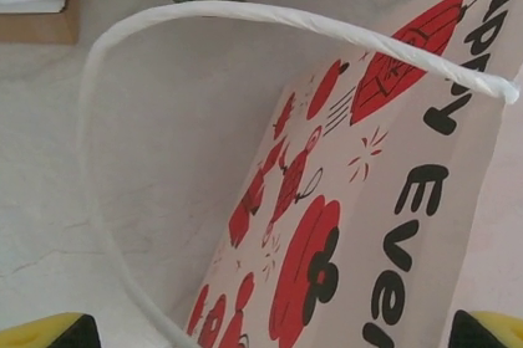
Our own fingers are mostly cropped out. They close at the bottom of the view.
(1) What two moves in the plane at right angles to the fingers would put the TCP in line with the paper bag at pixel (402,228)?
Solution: Right by 3.0 cm, up by 0.6 cm.
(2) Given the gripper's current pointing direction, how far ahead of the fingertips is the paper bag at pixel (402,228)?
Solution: 2.8 cm.
